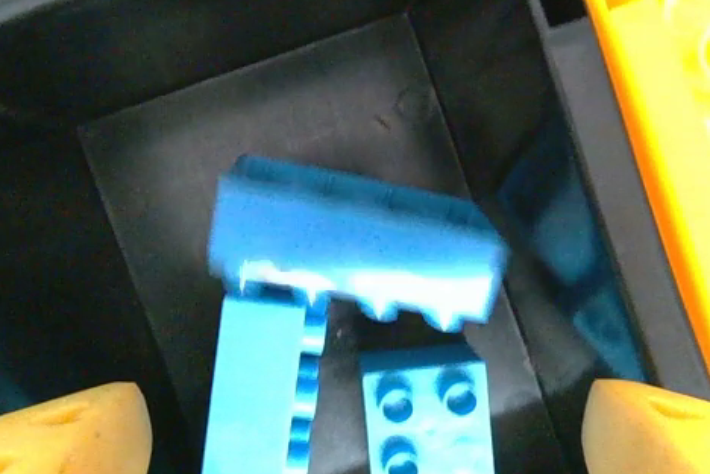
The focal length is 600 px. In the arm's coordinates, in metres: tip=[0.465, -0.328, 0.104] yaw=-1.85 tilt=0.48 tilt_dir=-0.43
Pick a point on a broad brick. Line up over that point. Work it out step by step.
Broad brick: at (355, 251)
Where the gripper would land: (344, 322)
Offset right in the picture ≈ 0.000 m
Offset up in the picture ≈ 0.024 m
Picture right, in the arm's axes = (cos(yaw), sin(yaw)) = (cos(-1.85), sin(-1.85)) = (-0.276, -0.961)
Picture up, in the arm's axes = (-sin(yaw), cos(yaw)) = (0.961, -0.276)
Move = offset right × picture right + offset up × picture up = 0.000 × (-0.276, -0.961) + 0.024 × (0.961, -0.276) = (0.023, -0.007) m
Goal = tip + move = (0.465, -0.328) + (0.023, -0.007) = (0.488, -0.335) m
Length of the move = √(0.023² + (-0.007)²) = 0.024 m
Lined up before the move (within 0.02 m)? 0.024 ≥ 0.02, so no
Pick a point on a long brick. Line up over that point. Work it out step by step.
Long brick: at (257, 436)
Where the gripper would land: (344, 322)
Offset right in the picture ≈ -0.021 m
Offset up in the picture ≈ -0.020 m
Picture right, in the arm's axes = (cos(yaw), sin(yaw)) = (cos(-1.85), sin(-1.85)) = (-0.276, -0.961)
Picture up, in the arm's axes = (-sin(yaw), cos(yaw)) = (0.961, -0.276)
Move = offset right × picture right + offset up × picture up = -0.021 × (-0.276, -0.961) + (-0.020) × (0.961, -0.276) = (-0.013, 0.026) m
Goal = tip + move = (0.465, -0.328) + (-0.013, 0.026) = (0.452, -0.302) m
Length of the move = √((-0.013)² + 0.026²) = 0.029 m
Lined up before the move (within 0.02 m)? 0.029 ≥ 0.02, so no
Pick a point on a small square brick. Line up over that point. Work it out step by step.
Small square brick: at (425, 429)
Where the gripper would land: (344, 322)
Offset right in the picture ≈ 0.020 m
Offset up in the picture ≈ -0.023 m
Picture right, in the arm's axes = (cos(yaw), sin(yaw)) = (cos(-1.85), sin(-1.85)) = (-0.276, -0.961)
Picture up, in the arm's axes = (-sin(yaw), cos(yaw)) = (0.961, -0.276)
Move = offset right × picture right + offset up × picture up = 0.020 × (-0.276, -0.961) + (-0.023) × (0.961, -0.276) = (-0.028, -0.013) m
Goal = tip + move = (0.465, -0.328) + (-0.028, -0.013) = (0.437, -0.341) m
Length of the move = √((-0.028)² + (-0.013)²) = 0.031 m
Lined up before the move (within 0.02 m)? 0.031 ≥ 0.02, so no
